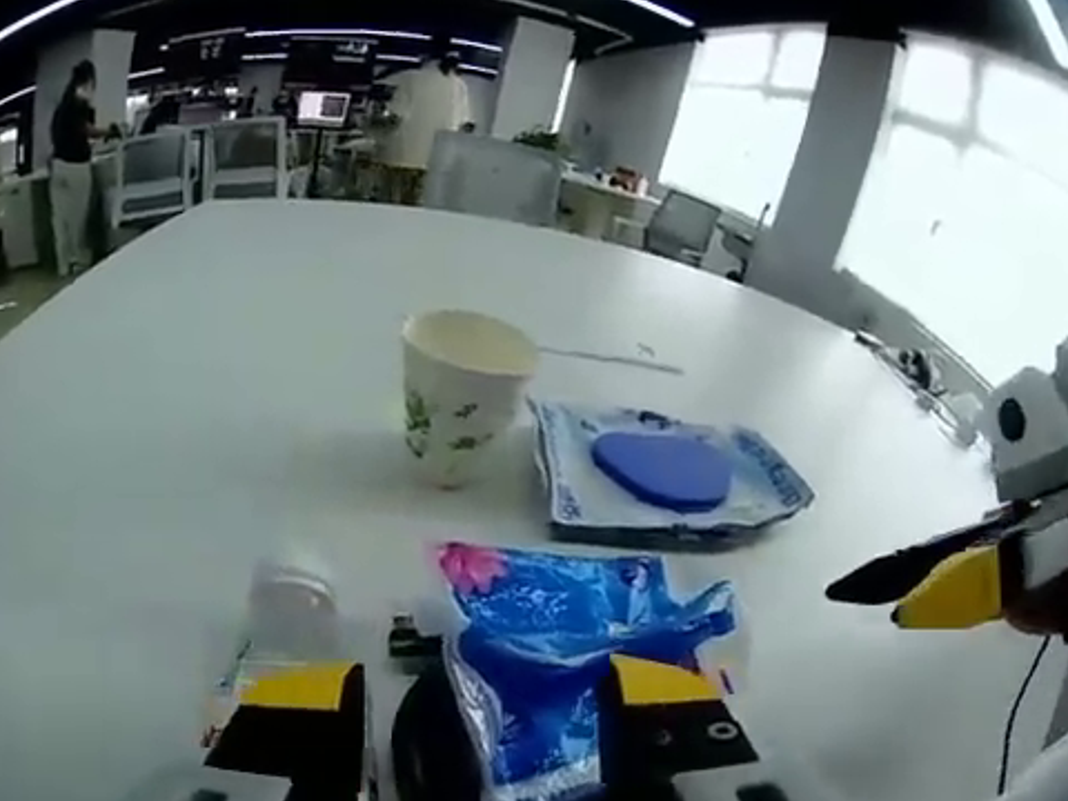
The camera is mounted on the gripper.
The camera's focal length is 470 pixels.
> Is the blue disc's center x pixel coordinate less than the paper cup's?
no
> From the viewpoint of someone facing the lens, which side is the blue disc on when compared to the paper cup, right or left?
left
